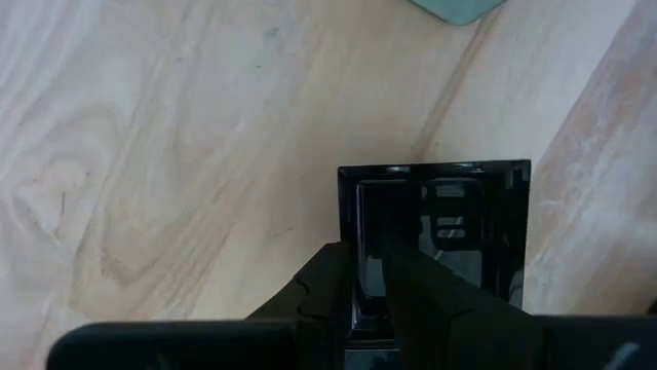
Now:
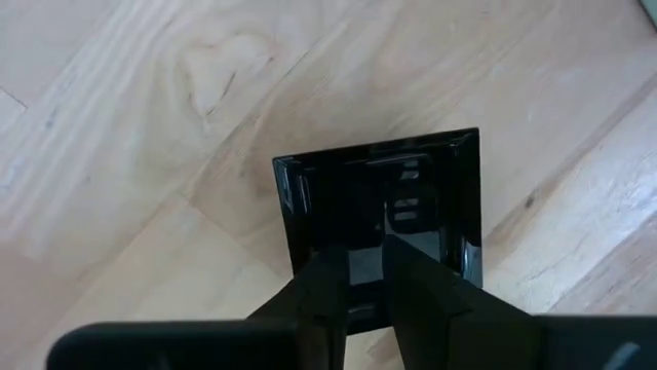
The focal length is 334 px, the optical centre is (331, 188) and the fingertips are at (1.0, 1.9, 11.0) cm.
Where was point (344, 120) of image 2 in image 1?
[170, 201]
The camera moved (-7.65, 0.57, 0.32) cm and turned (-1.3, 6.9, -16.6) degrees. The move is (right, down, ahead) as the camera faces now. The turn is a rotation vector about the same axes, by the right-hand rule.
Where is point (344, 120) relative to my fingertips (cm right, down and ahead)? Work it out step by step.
Same point in image 1: (170, 201)
Lens distortion: small
Without the rotation = (170, 201) rotated by (1.3, -6.9, 16.6) degrees = (122, 138)
Disparity in x = 122 - 344 = -222 px
Pixels from centre = 122 - 331 = -209 px
Depth = (focal length * move right - pixels from centre * move ahead) / disparity = (334 * (-7.65) - (-209) * 0.32) / (-222) = (-2555.1 - (-66.88)) / (-222) = -2488.22 / (-222) = 11.2 cm
Right of the camera = (x - centre x) * depth / focal length = (344 - 331) * 11.2 / 334 = 0.4 cm
Down from the camera = (y - centre y) * depth / focal length = (120 - 188) * 11.2 / 334 = -2.3 cm
Offset = (right, down, depth) - fingertips = (0.4, -2.3, 11.2) - (1.0, 1.9, 11.0) = (-0.6, -4.2, 0.2) cm
If I closed now, would that point be between the fingertips? no
